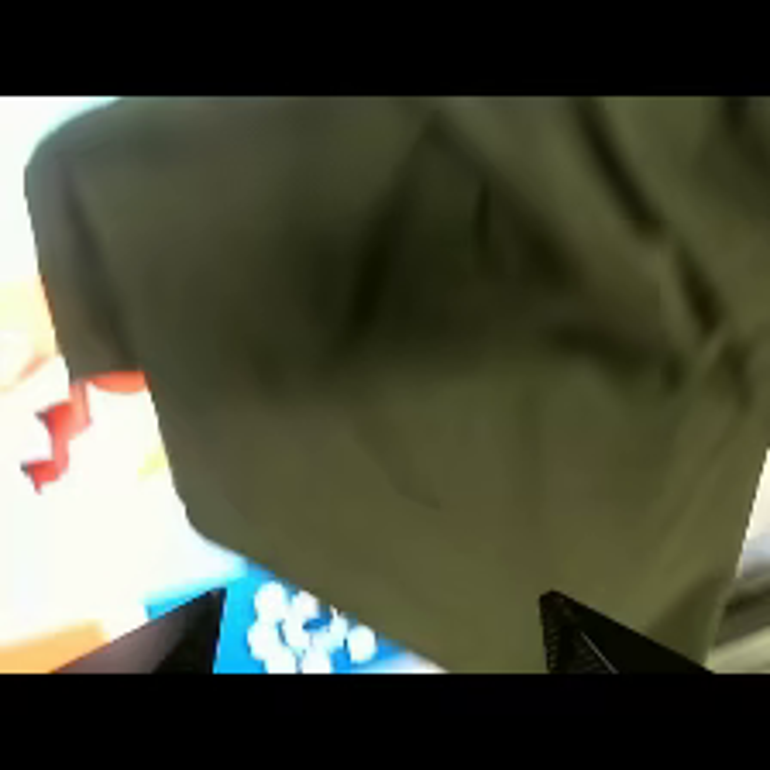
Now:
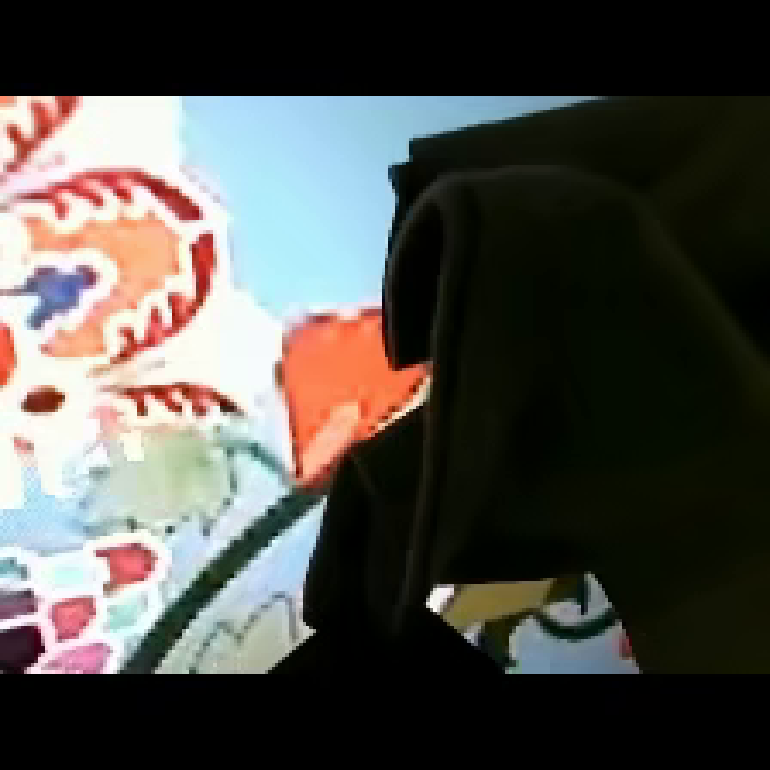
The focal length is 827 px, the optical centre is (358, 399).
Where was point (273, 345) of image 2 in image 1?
out of view
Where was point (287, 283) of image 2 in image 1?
out of view
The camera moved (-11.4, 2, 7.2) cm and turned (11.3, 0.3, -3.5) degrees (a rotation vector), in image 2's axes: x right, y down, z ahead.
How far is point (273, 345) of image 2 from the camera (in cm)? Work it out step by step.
Same point in image 1: out of view, so can't triangulate
Depth by eye ≈ 20.4 cm
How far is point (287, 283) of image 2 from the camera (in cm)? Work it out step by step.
Same point in image 1: out of view, so can't triangulate
Depth by eye ≈ 20.2 cm
